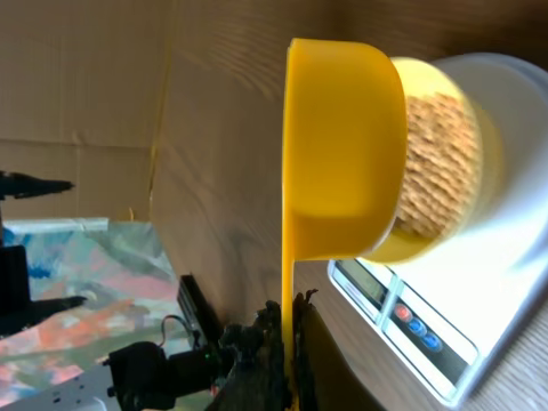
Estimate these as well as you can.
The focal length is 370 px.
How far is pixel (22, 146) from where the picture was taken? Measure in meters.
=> about 0.828 meters
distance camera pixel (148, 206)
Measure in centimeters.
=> about 101.6 centimeters
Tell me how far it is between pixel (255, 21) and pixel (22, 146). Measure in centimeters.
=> about 63.7 centimeters
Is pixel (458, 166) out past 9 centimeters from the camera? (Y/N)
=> Y
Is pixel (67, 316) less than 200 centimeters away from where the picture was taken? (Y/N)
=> Y
